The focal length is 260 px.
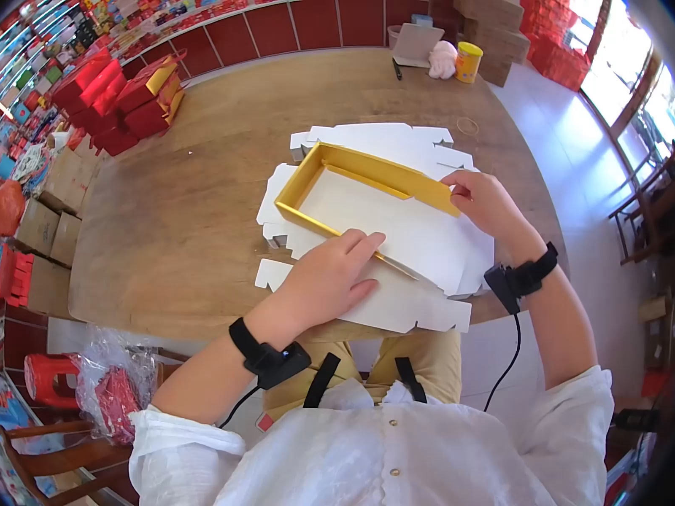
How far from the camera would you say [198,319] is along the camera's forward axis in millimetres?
396

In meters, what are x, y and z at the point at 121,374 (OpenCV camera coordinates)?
(-0.680, 0.393, 0.542)

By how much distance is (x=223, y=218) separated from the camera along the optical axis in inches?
17.92

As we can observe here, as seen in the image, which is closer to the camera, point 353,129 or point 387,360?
point 353,129

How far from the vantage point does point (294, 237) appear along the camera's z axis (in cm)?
39.0

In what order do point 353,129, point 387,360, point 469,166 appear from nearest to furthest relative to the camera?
point 469,166, point 353,129, point 387,360

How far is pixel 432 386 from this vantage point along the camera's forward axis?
0.452 meters

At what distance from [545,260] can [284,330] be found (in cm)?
30.6

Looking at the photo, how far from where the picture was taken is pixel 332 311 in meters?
0.276

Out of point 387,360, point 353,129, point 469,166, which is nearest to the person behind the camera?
point 469,166

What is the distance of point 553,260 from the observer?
22.8 centimetres

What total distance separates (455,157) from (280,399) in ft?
1.852

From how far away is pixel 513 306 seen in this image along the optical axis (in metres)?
0.286

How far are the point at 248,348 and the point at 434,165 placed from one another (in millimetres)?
404

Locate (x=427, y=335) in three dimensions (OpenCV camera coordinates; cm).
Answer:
(21.1, 18.9, 55.5)

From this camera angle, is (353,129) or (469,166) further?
(353,129)

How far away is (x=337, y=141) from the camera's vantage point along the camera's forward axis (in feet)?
1.480

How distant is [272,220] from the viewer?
40.4cm

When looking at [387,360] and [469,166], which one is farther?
[387,360]

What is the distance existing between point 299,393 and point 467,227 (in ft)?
1.353

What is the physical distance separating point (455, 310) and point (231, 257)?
37.2 centimetres

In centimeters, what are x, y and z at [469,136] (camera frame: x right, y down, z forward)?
(30.2, -26.0, 48.8)

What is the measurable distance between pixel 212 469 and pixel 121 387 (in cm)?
69.1
